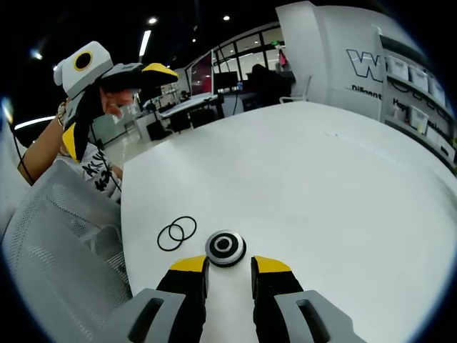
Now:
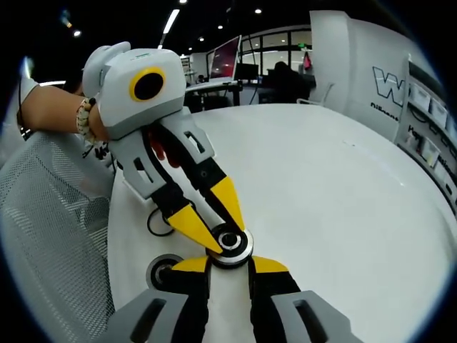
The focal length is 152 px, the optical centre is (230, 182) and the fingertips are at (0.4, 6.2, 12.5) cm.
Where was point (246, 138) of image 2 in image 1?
[233, 149]
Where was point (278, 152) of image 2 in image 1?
[263, 157]
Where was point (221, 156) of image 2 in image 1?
[212, 170]
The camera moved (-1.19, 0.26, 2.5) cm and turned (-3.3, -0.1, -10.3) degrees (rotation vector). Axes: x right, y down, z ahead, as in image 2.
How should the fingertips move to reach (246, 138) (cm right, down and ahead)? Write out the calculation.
Match in image 1: (233, 149)
Lens distortion: small
Without the rotation = (233, 149) rotated by (3.3, 0.1, 10.3) degrees = (240, 141)
Disparity in x = 240 - 246 = -6 px, too small to triangulate
Depth: about 32.9 cm
Right of the camera: about 3.6 cm
Down from the camera: about -9.8 cm
Offset = (right, down, depth) - fingertips = (3.6, -9.8, 32.9) - (0.4, 6.2, 12.5) = (3.2, -16.0, 20.4) cm
Would closing now pinch that exact spot? no
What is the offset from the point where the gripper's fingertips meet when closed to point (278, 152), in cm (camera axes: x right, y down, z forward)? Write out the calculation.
Match in image 1: (263, 157)
Lens distortion: small
Without the rotation = (263, 157) rotated by (3.3, 0.1, 10.3) degrees = (268, 154)
Disparity in x = 268 - 278 = -10 px
Pixels from centre = 268 - 230 = 38 px
Depth = (focal length * move right - pixels from centre * move ahead) / disparity = (152 * (-1.19) - 38 * 2.5) / (-10) = (-180.88 - 95) / (-10) = -275.88 / (-10) = 27.6 cm
Right of the camera: about 9.2 cm
Down from the camera: about -5.6 cm
Offset = (right, down, depth) - fingertips = (9.2, -5.6, 27.6) - (0.4, 6.2, 12.5) = (8.8, -11.8, 15.1) cm
Would closing now pinch that exact spot? no
